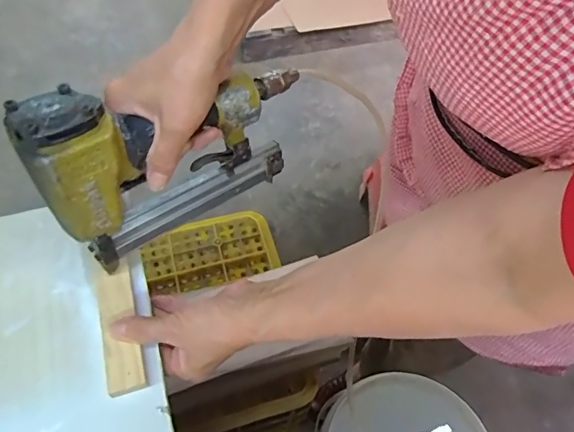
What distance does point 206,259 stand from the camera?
89.8 centimetres

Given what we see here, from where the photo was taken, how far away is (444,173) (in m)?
0.435

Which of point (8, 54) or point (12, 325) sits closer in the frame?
point (12, 325)

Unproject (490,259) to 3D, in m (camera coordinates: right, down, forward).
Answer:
(0.111, 0.024, 0.242)

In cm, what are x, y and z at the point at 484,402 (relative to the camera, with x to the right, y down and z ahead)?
(49.5, 46.5, 111.4)

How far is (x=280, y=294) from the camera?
35.3cm

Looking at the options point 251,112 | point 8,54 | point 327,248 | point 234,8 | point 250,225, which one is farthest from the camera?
point 8,54

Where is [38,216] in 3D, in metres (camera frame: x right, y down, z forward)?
(-0.259, 0.000, 0.464)

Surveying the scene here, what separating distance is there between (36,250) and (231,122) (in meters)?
0.239

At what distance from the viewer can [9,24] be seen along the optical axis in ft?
5.654

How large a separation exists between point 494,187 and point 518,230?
0.036m

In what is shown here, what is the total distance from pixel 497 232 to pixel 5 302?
1.376 feet

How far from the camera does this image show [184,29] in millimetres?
325

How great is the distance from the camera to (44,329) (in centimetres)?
40.4

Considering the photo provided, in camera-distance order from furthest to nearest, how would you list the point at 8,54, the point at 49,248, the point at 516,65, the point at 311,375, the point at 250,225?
the point at 8,54 → the point at 250,225 → the point at 311,375 → the point at 49,248 → the point at 516,65

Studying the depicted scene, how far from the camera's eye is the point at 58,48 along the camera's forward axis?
1.726m

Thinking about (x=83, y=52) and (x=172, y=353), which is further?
(x=83, y=52)

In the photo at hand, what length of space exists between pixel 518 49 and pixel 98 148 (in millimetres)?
257

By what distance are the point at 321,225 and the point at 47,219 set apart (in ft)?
2.994

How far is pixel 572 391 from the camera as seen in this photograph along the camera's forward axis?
1130 millimetres

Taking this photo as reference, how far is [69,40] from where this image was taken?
175.1 centimetres

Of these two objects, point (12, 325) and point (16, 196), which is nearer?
point (12, 325)

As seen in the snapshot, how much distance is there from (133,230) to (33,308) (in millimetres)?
122
